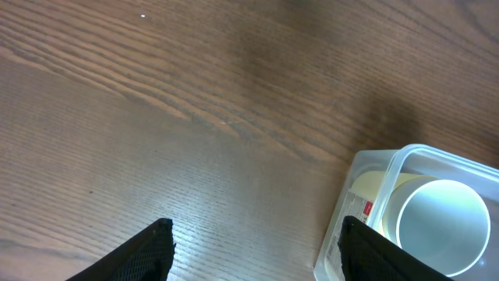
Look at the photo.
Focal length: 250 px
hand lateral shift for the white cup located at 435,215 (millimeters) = right: 173
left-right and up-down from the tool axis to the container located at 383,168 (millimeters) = right: 117 / down: 47
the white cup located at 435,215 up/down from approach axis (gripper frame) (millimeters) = down: 93
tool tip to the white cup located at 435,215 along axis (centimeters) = 10.9
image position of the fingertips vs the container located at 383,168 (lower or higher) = lower
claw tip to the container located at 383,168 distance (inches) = 6.8
